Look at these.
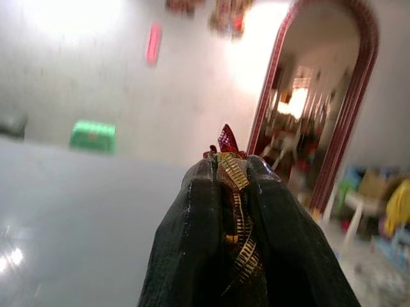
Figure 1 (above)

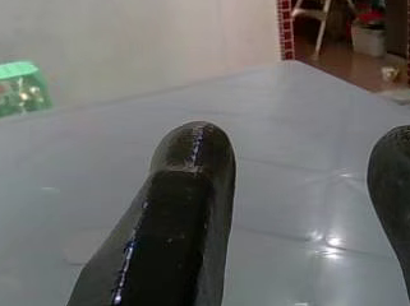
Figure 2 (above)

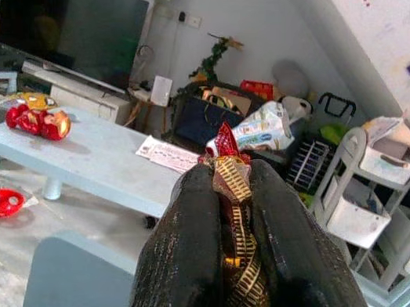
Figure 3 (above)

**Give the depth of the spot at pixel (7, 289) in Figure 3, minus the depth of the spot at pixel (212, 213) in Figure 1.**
0.935 m

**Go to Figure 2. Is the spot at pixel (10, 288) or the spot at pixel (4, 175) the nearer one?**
the spot at pixel (10, 288)

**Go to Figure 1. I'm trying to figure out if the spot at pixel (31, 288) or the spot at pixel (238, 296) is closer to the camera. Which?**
the spot at pixel (238, 296)

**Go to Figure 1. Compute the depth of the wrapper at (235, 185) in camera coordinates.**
0.076 m

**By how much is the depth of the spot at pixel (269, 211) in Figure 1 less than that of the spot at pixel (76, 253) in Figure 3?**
0.378 m

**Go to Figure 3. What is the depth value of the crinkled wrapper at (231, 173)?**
0.080 m

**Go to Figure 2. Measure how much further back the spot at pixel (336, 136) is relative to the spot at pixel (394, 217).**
0.477 m

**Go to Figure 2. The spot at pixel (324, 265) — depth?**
0.356 m

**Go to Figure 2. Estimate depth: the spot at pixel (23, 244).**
0.445 m

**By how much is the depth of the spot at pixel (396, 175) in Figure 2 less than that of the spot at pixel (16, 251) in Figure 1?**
0.235 m

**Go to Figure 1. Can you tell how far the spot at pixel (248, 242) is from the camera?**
0.064 m

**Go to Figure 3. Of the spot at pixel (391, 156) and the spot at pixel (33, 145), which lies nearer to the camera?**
the spot at pixel (33, 145)

